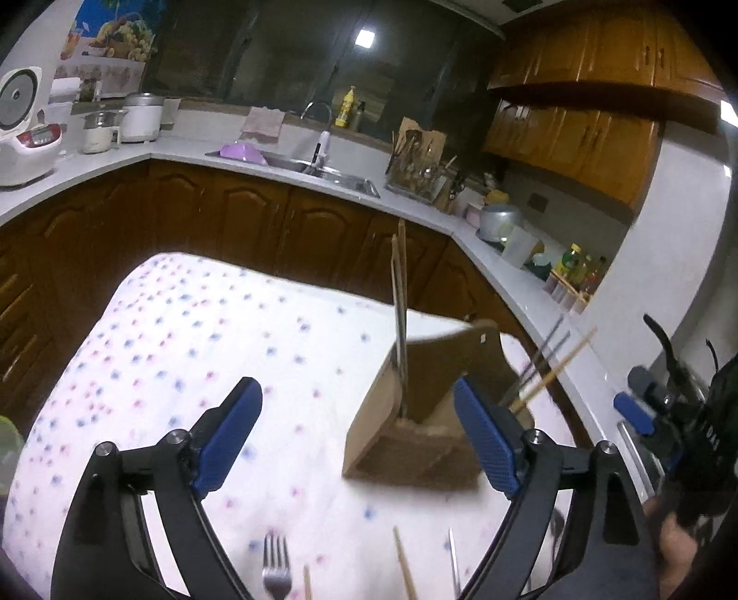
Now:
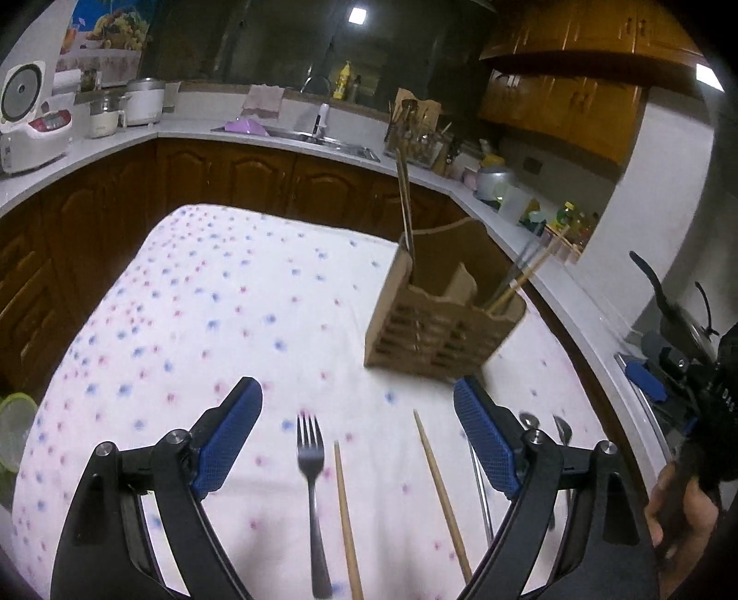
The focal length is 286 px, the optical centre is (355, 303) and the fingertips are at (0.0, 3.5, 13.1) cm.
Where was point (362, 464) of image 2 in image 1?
[333, 586]
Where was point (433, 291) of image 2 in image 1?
[425, 413]
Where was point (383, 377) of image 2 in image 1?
[362, 491]
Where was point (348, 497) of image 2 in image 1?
out of view
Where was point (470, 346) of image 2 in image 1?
[464, 464]
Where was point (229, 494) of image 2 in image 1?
out of view
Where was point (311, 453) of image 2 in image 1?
[277, 577]
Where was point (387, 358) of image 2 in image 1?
[368, 473]
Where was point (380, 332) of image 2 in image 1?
[361, 453]
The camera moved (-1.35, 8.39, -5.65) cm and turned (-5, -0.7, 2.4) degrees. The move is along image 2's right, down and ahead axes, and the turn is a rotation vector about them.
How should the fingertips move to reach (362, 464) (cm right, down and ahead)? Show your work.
In image 1: (333, 586)
Lens distortion: too large to triangulate
Estimated depth ≈ 22.8 cm
Right of the camera ≈ 0.7 cm
Down from the camera ≈ 14.6 cm
From the fingertips = (right, down, depth) − fingertips = (0.7, 14.6, 22.8) − (0.0, 3.5, 13.1) = (0.7, 11.1, 9.7) cm
Between the fingers? no
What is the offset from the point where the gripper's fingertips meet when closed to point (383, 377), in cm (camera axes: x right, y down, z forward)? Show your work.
In image 1: (362, 491)
Lens distortion: too large to triangulate
Estimated depth ≈ 31.7 cm
Right of the camera ≈ 3.2 cm
Down from the camera ≈ 8.5 cm
From the fingertips = (right, down, depth) − fingertips = (3.2, 8.5, 31.7) − (0.0, 3.5, 13.1) = (3.2, 5.0, 18.6) cm
Between the fingers? no
